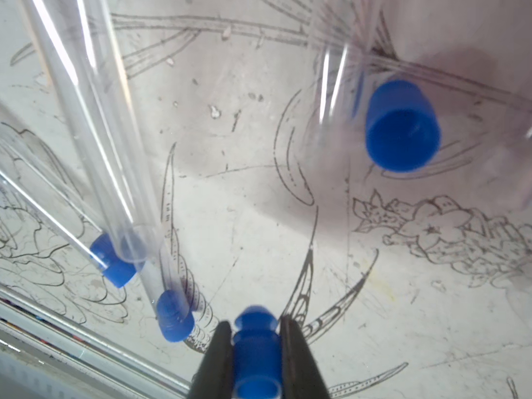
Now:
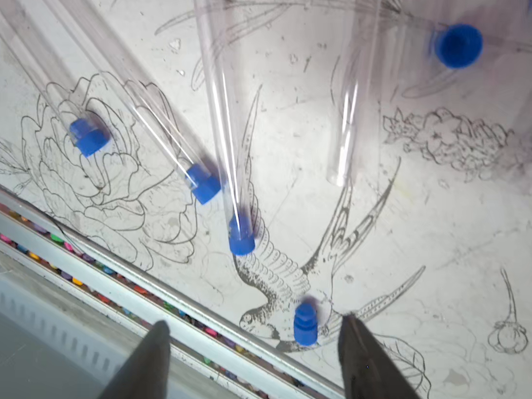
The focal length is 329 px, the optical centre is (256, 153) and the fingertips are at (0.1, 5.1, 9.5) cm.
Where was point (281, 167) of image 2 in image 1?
[217, 244]
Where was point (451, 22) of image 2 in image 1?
[471, 74]
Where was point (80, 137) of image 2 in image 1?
out of view
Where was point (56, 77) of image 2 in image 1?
out of view
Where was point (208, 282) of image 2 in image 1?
[150, 342]
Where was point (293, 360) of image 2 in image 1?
out of view
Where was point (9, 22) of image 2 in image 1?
out of view
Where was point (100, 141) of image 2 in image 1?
out of view
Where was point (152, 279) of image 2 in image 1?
[89, 332]
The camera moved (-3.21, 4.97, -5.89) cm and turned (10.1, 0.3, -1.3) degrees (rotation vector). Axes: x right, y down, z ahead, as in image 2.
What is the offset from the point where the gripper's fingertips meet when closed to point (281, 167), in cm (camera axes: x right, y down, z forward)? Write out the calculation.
In image 1: (217, 244)
Lens distortion: small
Corrected for the turn = (217, 244) rotated by (-10.1, -0.3, 1.3) degrees = (210, 309)
Parallax in y = 309 - 167 = 142 px
Pixels from centre = 309 - 153 = 156 px
Depth = (focal length · move down - pixels from centre · move ahead) / parallax = (329 · 4.97 - 156 · (-5.89)) / 142 = (1635.13 - (-918.84)) / 142 = 2553.97 / 142 = 18.0 cm
Right of the camera = (x - centre x) · depth / focal length = (281 - 256) · 18.0 / 329 = 1.4 cm
Down from the camera = (y - centre y) · depth / focal length = (167 - 153) · 18.0 / 329 = 0.8 cm
Offset = (right, down, depth) - fingertips = (1.4, 0.8, 18.0) - (0.1, 5.1, 9.5) = (1.3, -4.3, 8.5) cm
Is that point where the fingertips would close? no
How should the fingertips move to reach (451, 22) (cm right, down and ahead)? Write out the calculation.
In image 1: (471, 74)
Lens distortion: small
Corrected for the turn = (471, 74) rotated by (-10.1, -0.3, 1.3) degrees = (464, 138)
Parallax in y = 138 - 22 = 116 px
Pixels from centre = 138 - 153 = -15 px
Depth = (focal length · move down - pixels from centre · move ahead) / parallax = (329 · 4.97 - (-15) · (-5.89)) / 116 = (1635.13 - 88.35) / 116 = 1546.78 / 116 = 13.3 cm
Right of the camera ≈ 7.9 cm
Down from the camera ≈ -5.0 cm
Offset = (right, down, depth) - fingertips = (7.9, -5.0, 13.3) - (0.1, 5.1, 9.5) = (7.8, -10.1, 3.8) cm
Is that point where the fingertips would close? no
